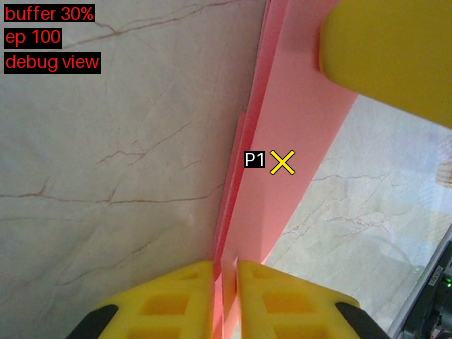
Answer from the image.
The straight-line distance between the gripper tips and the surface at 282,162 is 4.6 centimetres.
